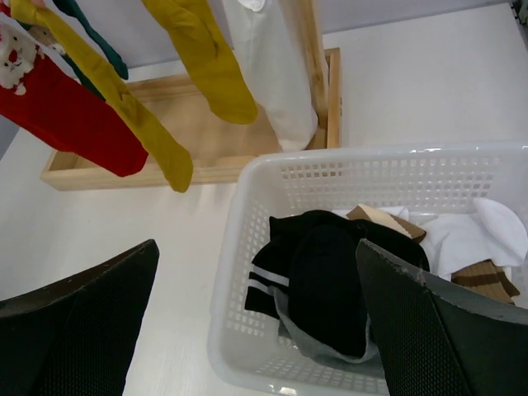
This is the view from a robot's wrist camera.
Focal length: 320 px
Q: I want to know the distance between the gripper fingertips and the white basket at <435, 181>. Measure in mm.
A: About 319 millimetres from the white basket at <435, 181>.
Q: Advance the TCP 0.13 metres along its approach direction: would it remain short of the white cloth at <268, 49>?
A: yes
